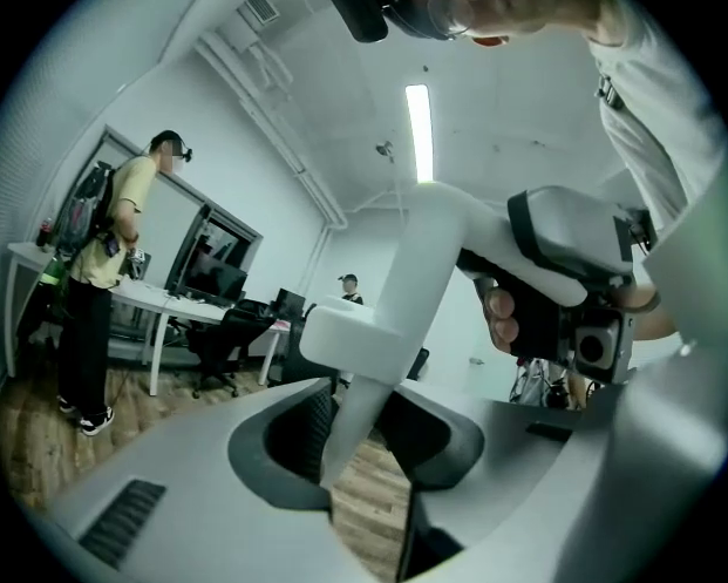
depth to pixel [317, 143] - 2.35 m
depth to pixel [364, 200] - 3.58 m
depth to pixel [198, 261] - 1.32 m
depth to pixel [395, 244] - 3.28 m
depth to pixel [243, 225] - 1.97 m
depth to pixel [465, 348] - 2.41 m
